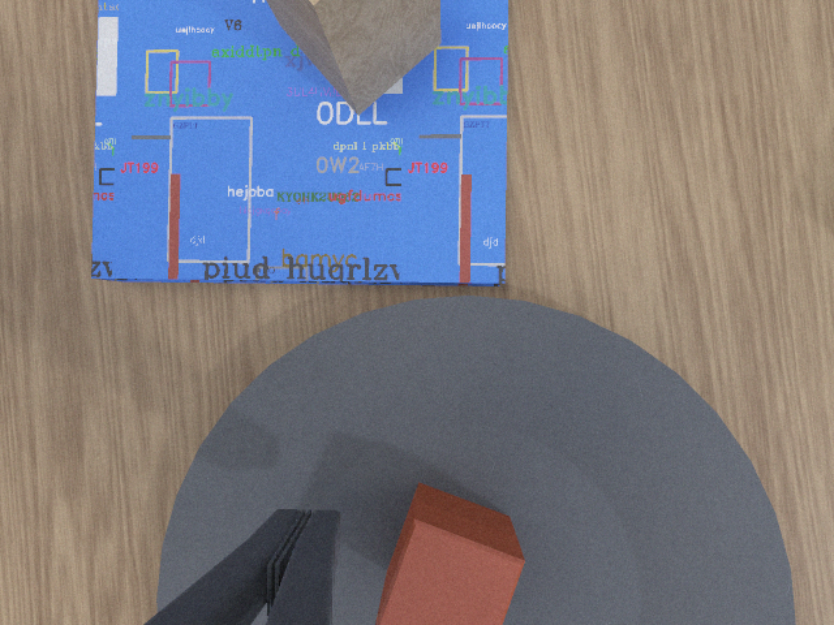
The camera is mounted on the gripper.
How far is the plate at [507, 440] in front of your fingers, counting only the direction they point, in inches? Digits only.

1.3

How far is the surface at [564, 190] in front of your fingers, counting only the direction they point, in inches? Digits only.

1.5

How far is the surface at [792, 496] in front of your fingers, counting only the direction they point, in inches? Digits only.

1.3

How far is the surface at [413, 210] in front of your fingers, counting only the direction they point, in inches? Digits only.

0.9

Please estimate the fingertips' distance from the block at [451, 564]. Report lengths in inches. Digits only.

1.9

